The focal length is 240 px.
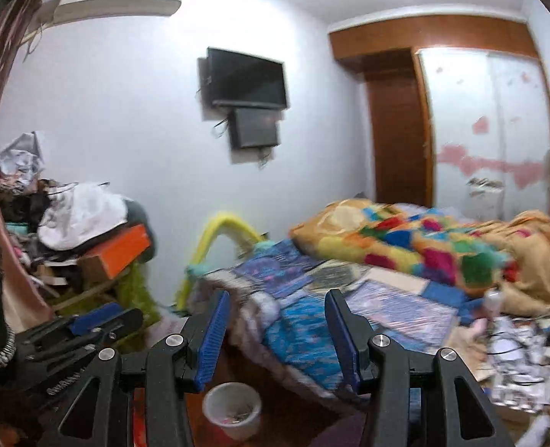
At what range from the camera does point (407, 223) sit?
0.970m

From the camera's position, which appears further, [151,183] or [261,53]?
[261,53]

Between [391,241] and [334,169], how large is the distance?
1737 millimetres

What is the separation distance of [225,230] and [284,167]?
2.488 feet

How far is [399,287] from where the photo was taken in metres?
0.645

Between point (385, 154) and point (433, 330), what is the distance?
9.527 ft

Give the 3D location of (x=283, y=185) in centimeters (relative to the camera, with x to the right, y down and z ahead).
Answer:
(6.7, -31.5, 195.6)

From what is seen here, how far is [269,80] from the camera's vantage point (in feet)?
5.180

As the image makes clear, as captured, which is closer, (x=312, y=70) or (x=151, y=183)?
(x=151, y=183)

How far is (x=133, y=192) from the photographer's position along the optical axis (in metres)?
1.118

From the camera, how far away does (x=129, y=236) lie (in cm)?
72.4

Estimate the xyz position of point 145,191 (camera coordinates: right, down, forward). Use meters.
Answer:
(-0.719, -0.184, 1.166)

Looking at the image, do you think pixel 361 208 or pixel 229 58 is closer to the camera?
pixel 361 208

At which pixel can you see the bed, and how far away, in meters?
(304, 343), 0.554 meters

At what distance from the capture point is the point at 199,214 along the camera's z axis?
1.441 m

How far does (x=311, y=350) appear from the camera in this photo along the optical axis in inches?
21.31

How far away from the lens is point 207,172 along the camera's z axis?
56.93 inches

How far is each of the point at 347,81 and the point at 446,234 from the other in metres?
2.617
